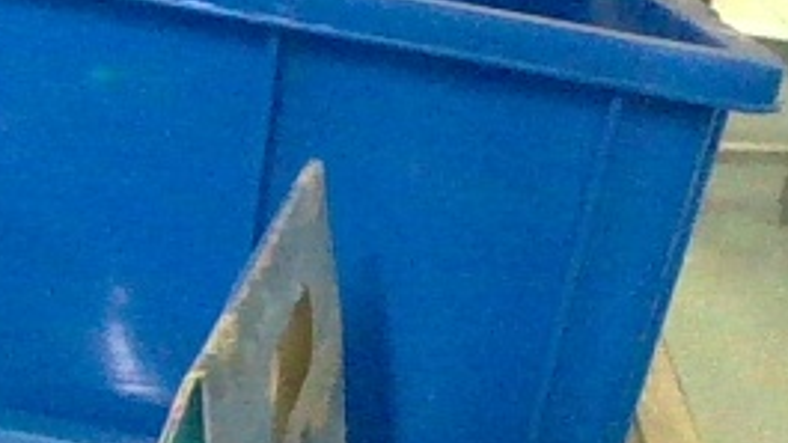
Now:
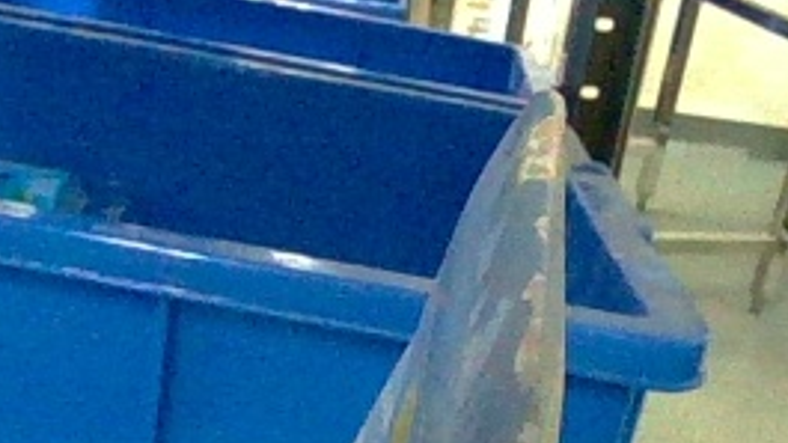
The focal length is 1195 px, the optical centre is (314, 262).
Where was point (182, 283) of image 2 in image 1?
[291, 14]
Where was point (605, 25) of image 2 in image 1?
out of view
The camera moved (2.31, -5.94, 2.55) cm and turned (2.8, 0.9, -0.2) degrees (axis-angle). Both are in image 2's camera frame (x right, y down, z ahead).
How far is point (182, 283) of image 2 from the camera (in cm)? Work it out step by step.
In image 1: (291, 14)
Lens distortion: small
With the camera's turn undone = (291, 14) rotated by (-2.8, -0.9, 0.2) degrees = (273, 74)
Disparity in y = 74 - 283 = -209 px
Pixels from centre = 74 - 262 = -188 px
Depth = (focal length * move down - pixels from centre * move ahead) / disparity = (1195 * (-5.94) - (-188) * 2.55) / (-209) = (-7098.3 - (-479.4)) / (-209) = -6618.9 / (-209) = 31.7 cm
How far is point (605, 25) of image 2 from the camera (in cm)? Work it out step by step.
In image 1: out of view, so can't triangulate
Estimated depth ~ 77.2 cm
